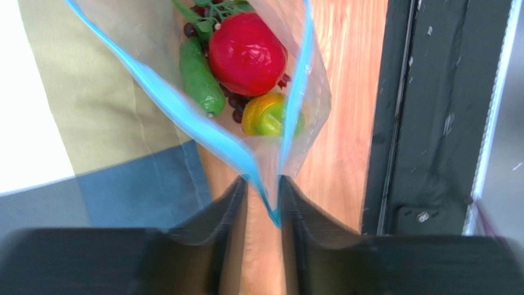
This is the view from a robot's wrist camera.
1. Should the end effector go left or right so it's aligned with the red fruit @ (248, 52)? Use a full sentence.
Relative to my fingers, the red fruit @ (248, 52) is on my left.
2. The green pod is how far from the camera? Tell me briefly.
The depth of the green pod is 24 cm.
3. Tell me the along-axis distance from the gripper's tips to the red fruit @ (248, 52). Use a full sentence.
Moving straight along its axis, the tool tip reaches the level of the red fruit @ (248, 52) after 13 cm.
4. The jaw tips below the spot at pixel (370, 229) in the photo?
No.
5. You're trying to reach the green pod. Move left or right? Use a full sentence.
To line up with the green pod, the gripper must shift left.
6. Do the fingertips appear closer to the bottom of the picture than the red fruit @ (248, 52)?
Yes.
